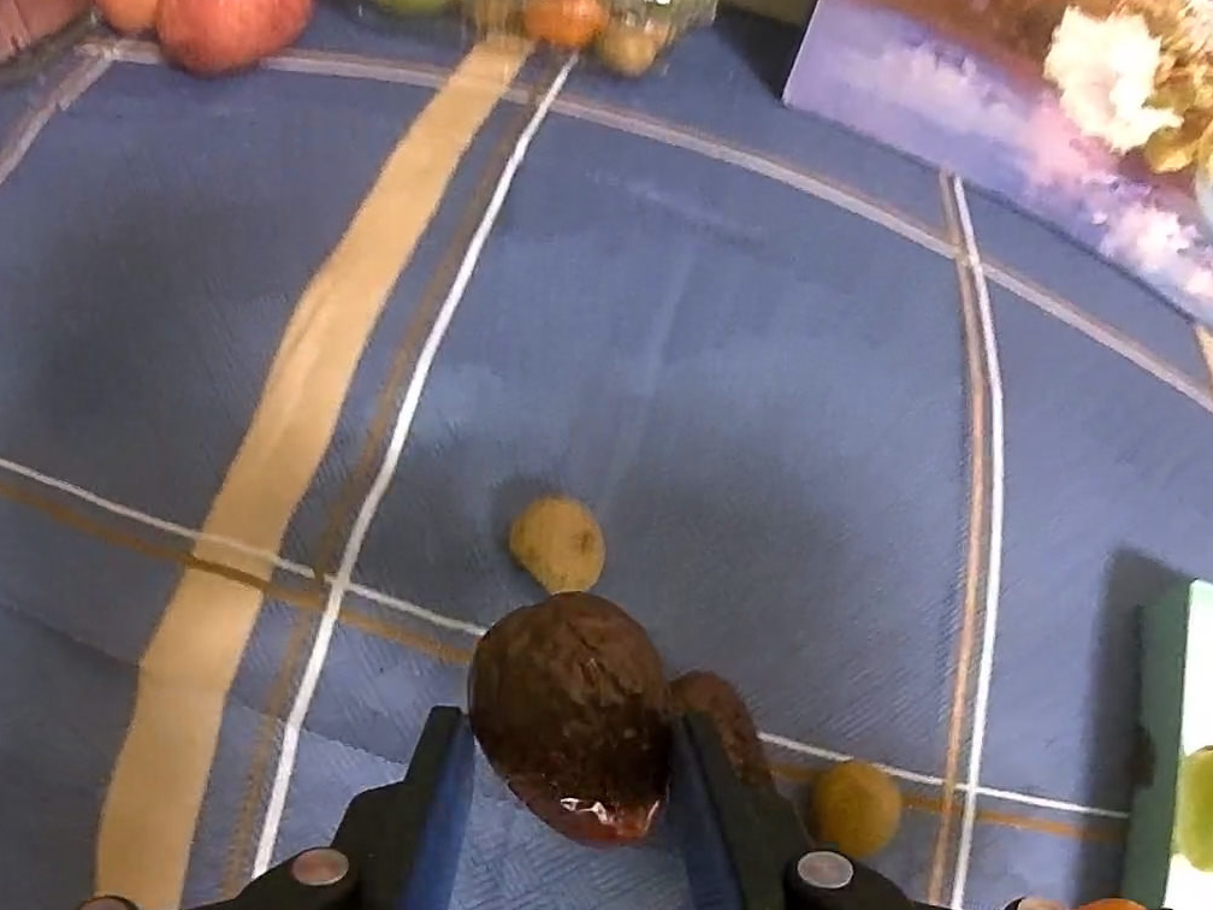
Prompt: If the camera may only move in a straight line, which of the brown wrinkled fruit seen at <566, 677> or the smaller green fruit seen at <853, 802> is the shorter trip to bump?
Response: the brown wrinkled fruit

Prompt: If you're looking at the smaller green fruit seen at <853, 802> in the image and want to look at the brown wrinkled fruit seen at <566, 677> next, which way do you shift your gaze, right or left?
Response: left

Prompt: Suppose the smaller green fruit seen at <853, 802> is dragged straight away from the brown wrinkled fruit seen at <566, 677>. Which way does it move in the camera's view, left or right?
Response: right

